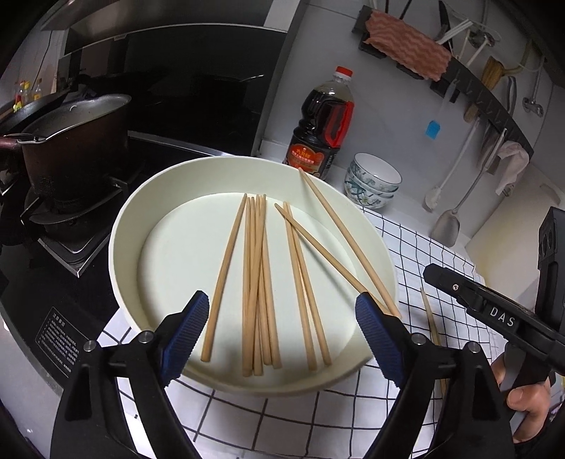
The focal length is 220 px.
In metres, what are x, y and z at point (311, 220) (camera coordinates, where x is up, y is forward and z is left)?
(0.024, 0.321, -0.044)

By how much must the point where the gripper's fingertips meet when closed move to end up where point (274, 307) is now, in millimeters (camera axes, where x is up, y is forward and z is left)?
(-35, 75, 8)

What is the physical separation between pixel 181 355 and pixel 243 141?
42.7 cm

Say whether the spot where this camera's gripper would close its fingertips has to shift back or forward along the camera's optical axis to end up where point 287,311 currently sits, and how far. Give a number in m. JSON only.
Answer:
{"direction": "forward", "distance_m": 0.075}

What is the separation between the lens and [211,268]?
216 millimetres

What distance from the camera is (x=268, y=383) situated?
0.486 ft

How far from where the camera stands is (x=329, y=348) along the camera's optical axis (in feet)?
0.617

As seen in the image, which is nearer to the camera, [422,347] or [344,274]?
[422,347]

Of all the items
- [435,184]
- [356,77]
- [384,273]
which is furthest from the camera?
[435,184]

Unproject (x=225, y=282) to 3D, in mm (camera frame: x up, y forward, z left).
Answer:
(-46, 208, 57)

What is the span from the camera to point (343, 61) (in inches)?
13.20

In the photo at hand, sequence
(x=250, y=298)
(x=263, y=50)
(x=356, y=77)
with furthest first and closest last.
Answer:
1. (x=356, y=77)
2. (x=263, y=50)
3. (x=250, y=298)

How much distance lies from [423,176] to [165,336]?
1.953 ft

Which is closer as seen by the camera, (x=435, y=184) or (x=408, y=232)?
(x=408, y=232)

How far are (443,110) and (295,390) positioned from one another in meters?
0.580

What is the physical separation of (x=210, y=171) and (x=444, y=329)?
1.485 feet

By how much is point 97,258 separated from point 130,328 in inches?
4.57

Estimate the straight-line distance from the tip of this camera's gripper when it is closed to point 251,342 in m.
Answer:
0.072

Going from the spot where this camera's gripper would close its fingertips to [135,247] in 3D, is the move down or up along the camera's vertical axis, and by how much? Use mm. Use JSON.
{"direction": "up", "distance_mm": 23}

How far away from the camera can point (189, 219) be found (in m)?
0.252

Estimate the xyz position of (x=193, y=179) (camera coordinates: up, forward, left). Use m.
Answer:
(0.074, 0.261, 0.117)

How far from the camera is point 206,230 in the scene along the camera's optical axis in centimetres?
25.0

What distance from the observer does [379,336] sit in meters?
0.082

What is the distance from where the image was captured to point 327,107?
1.086ft

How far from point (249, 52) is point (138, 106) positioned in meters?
0.315

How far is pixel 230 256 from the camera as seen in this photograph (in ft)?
0.753

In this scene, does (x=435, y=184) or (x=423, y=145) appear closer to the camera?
(x=423, y=145)
